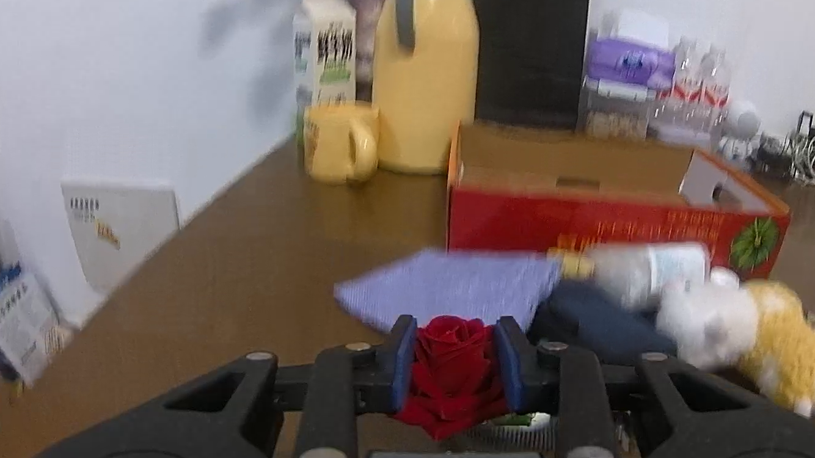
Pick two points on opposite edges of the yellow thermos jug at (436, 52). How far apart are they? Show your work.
True span: about 13.3 cm
Edges: (374, 49), (477, 55)
Span in pixels = sqrt((477 - 374)^2 + (55 - 49)^2) = 103 px
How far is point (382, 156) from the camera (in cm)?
59.2
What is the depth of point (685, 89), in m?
0.736
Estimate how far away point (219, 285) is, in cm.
32.4
